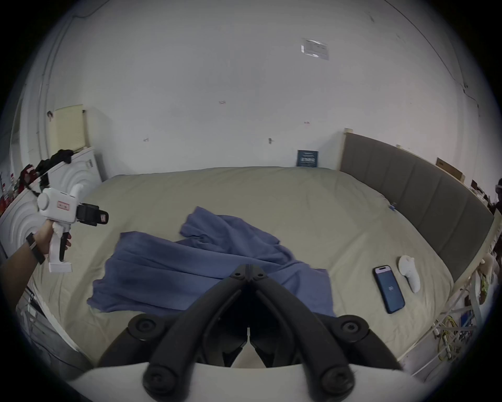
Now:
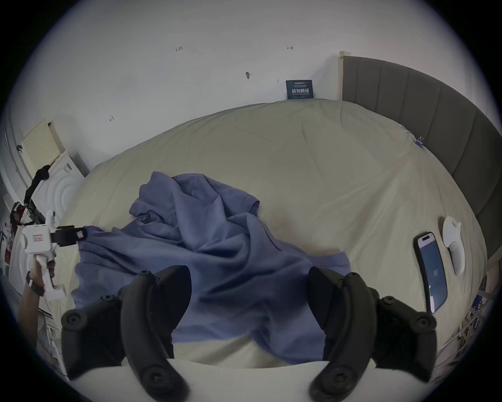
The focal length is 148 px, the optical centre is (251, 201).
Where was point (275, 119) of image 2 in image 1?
[288, 185]
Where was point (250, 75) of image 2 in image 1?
[272, 141]
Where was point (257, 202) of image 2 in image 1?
[279, 241]
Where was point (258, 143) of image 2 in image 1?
[277, 204]
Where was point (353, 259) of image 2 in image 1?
[331, 275]
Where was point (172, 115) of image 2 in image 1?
[202, 157]
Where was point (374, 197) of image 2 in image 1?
[347, 244]
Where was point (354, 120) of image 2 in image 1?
[345, 191]
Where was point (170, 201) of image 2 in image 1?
[219, 231]
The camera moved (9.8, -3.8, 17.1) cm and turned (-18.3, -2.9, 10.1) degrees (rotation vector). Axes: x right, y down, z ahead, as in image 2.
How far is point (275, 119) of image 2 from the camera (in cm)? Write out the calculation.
Same point in image 1: (288, 185)
Lens distortion: too large to triangulate
Estimated depth ≈ 49.5 cm
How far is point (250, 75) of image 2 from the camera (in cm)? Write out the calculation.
Same point in image 1: (272, 141)
Lens distortion: too large to triangulate
Estimated depth ≈ 65.3 cm
